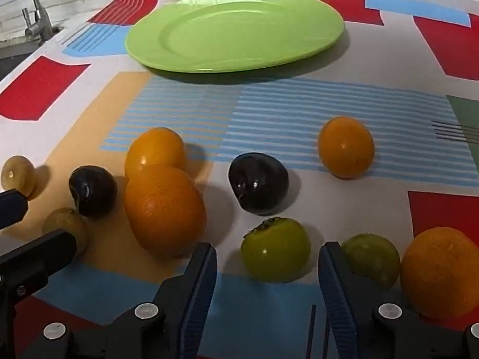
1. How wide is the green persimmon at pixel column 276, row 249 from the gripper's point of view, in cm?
2.9 cm
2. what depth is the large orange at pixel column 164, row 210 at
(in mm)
121 mm
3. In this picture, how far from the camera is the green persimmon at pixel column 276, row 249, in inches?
4.7 in
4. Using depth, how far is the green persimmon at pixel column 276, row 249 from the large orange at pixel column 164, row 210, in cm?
4.6 cm
